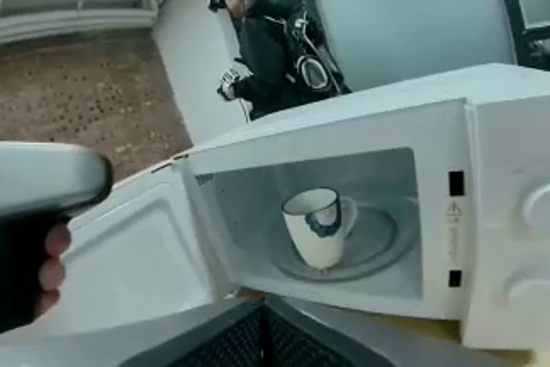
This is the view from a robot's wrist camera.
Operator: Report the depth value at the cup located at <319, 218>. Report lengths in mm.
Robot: Seen from the camera, the cup located at <319, 218> lies at a depth of 308 millimetres.
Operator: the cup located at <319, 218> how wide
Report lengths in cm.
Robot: The real width of the cup located at <319, 218> is roughly 8.9 centimetres.
